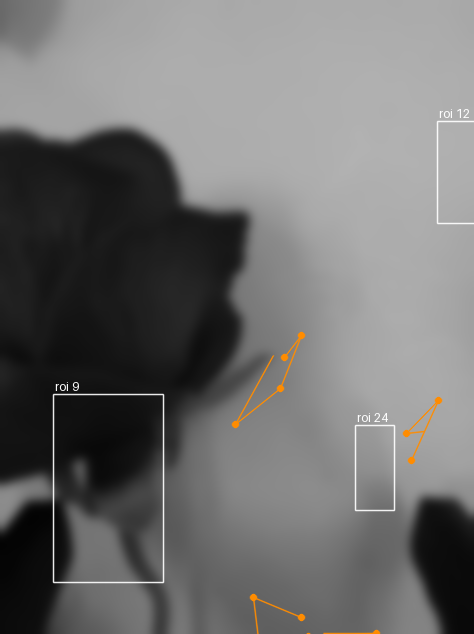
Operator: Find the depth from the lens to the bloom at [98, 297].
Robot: 6.6 centimetres.
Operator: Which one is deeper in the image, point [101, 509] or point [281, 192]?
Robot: Point [281, 192].
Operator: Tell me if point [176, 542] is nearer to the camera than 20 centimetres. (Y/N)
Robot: Y.
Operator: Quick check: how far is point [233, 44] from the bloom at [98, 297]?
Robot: 10.9 centimetres.
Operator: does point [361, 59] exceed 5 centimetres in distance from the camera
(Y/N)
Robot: Y.
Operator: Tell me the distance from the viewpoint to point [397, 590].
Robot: 11.5 centimetres.
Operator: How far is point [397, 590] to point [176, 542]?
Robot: 6.9 centimetres.
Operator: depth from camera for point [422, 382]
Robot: 11.7 centimetres.
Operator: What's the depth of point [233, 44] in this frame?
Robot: 12.8 centimetres.
